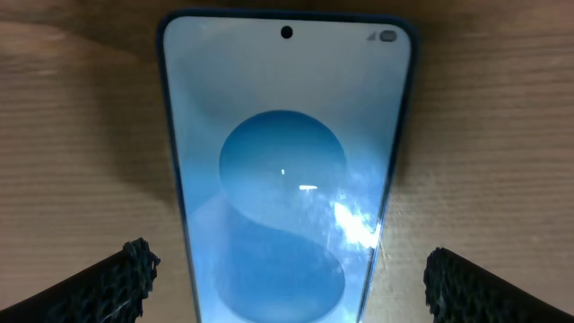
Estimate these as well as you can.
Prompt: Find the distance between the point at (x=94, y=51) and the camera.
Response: Roughly 0.091 meters from the viewpoint.

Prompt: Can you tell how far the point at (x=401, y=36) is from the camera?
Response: It's roughly 0.082 meters from the lens.

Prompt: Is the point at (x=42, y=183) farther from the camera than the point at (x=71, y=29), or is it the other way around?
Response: The point at (x=42, y=183) is further.

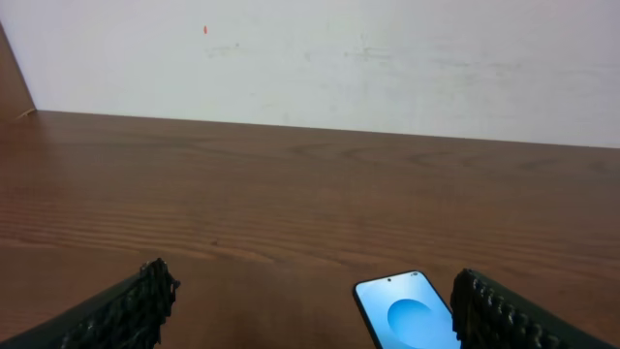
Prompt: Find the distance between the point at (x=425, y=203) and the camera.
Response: Roughly 0.425 meters from the viewpoint.

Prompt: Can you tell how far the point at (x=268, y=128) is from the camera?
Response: It's roughly 0.606 meters from the lens.

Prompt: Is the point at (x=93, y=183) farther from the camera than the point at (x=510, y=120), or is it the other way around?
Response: The point at (x=510, y=120) is further.

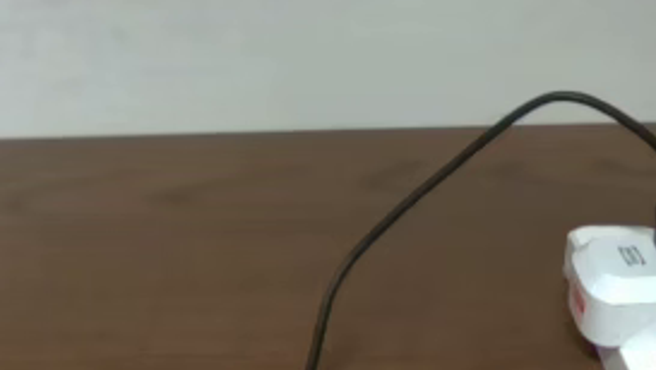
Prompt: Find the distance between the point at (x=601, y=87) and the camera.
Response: Roughly 0.602 meters from the viewpoint.

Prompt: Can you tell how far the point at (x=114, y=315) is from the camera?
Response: It's roughly 0.424 meters from the lens.

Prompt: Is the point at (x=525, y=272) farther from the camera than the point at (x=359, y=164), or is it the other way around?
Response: The point at (x=359, y=164) is further.

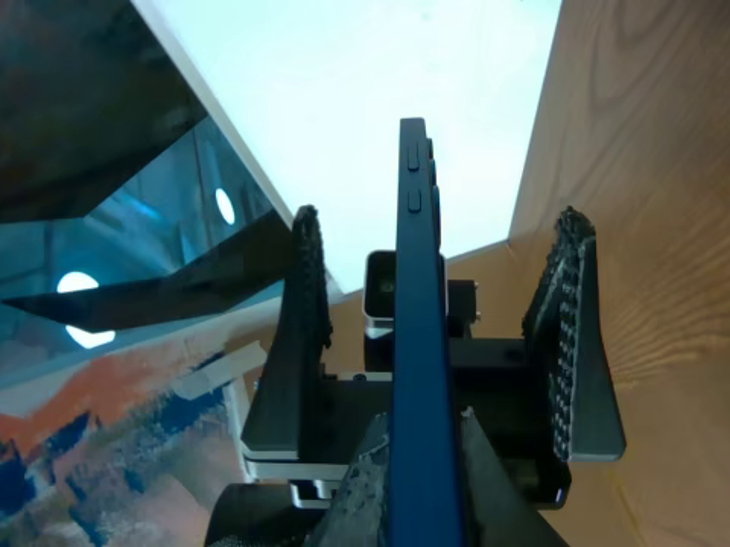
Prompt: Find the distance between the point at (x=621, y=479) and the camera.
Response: Roughly 0.761 meters from the viewpoint.

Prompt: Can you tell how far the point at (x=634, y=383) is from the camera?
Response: It's roughly 0.591 meters from the lens.

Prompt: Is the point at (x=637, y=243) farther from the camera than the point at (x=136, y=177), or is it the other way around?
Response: The point at (x=136, y=177) is further.

